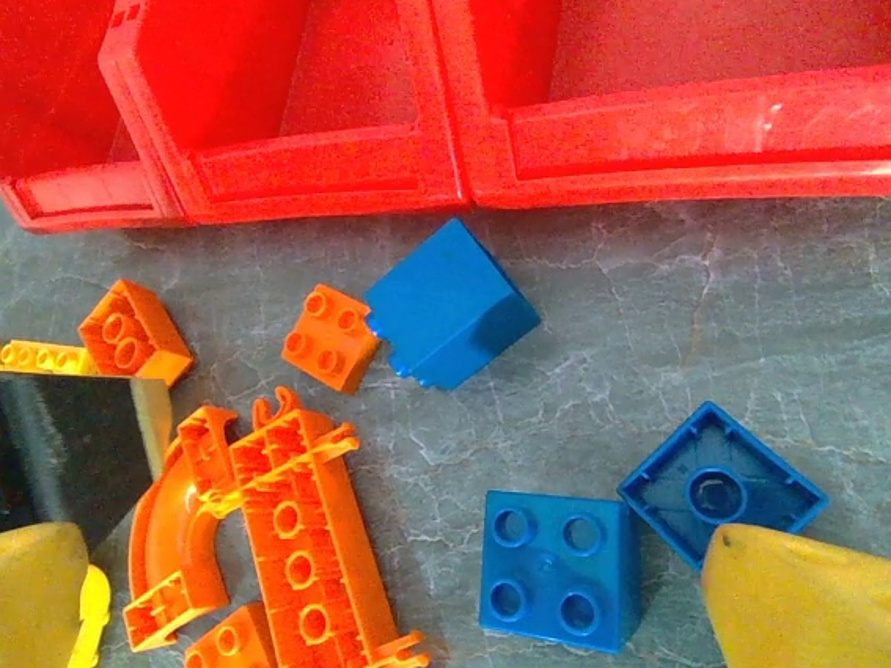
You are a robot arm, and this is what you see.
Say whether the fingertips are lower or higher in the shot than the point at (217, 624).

Higher

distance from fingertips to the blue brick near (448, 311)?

9.4cm

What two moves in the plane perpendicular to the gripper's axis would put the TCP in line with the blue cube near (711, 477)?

Right 7.6cm / down 2.5cm

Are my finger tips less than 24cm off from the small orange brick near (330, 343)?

Yes

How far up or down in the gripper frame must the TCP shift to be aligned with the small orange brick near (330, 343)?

Down 3.1cm

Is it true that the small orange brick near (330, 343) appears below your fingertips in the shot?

No

